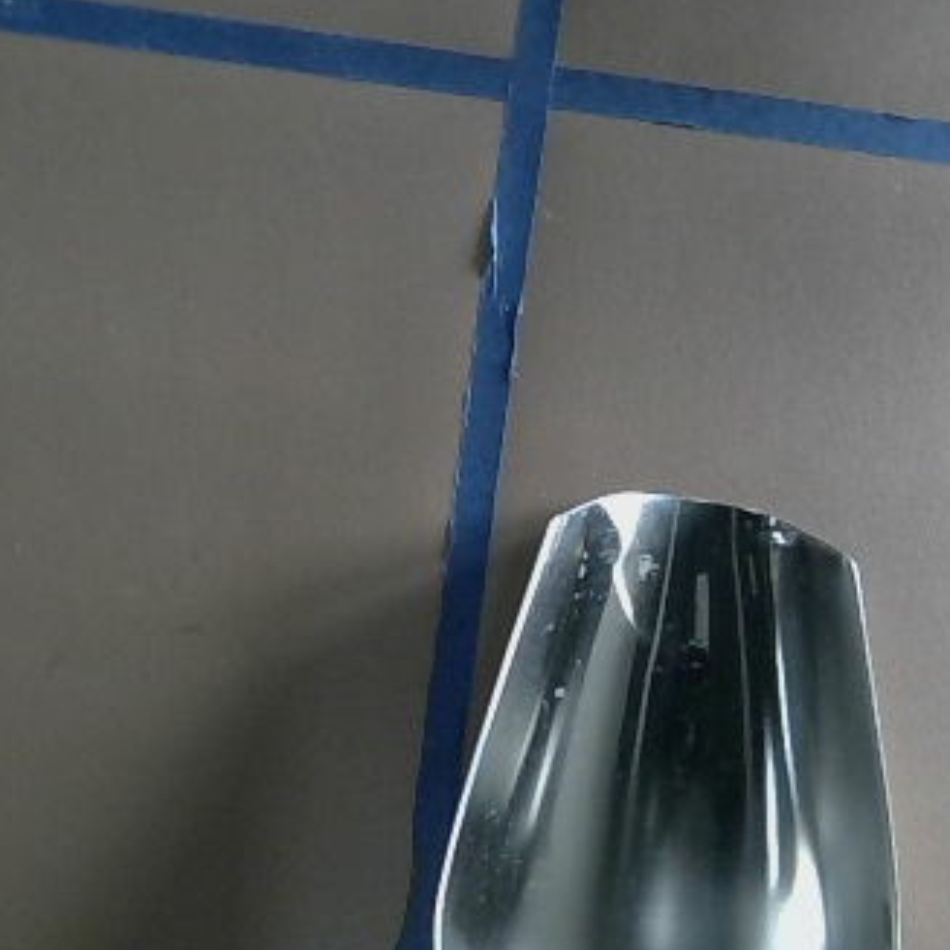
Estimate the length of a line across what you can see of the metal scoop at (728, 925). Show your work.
Physical size ≈ 10.2 cm
Opposite edges: (437, 925), (896, 925)
Apparent size = 896 - 437 = 459 px
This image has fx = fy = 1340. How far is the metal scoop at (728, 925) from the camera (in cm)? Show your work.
Distance = focal length × physical size / apparent size = 1340 × 10.2 / 459 = 29.8 cm
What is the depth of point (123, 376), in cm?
31.3
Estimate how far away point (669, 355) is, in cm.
31.8
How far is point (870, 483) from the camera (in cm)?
32.0
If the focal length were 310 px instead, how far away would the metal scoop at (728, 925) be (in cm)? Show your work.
Distance = focal length × physical size / apparent size = 310 × 10.2 / 459 = 6.9 cm
